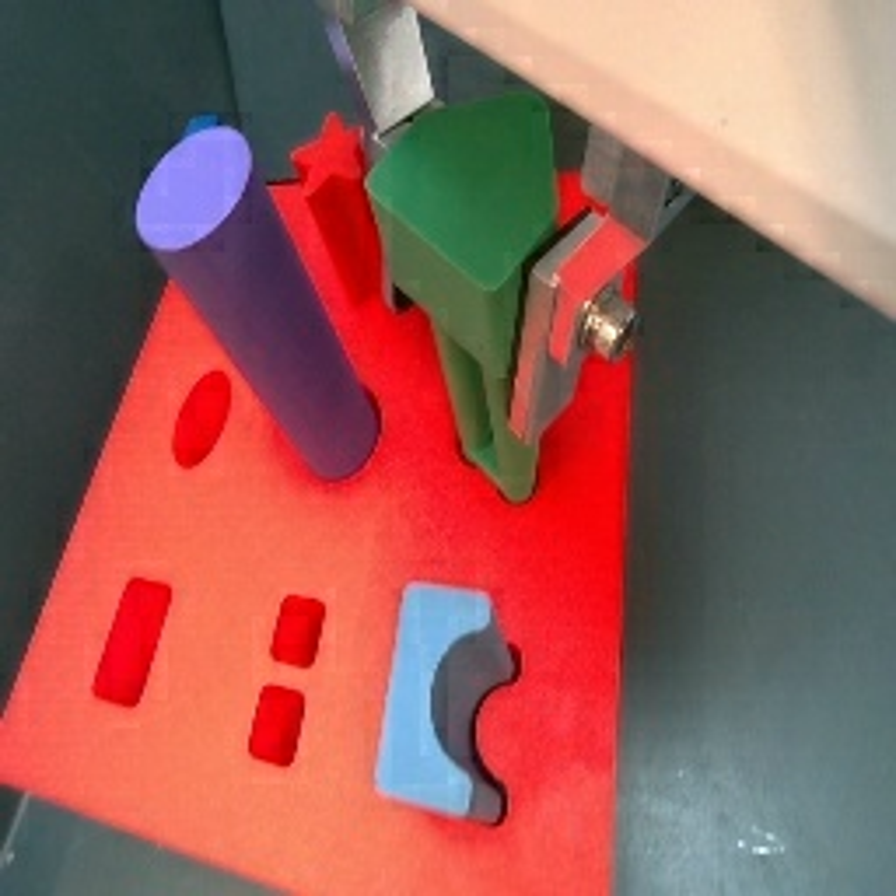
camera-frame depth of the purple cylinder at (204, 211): 0.14 metres
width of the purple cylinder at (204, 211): 0.03 metres
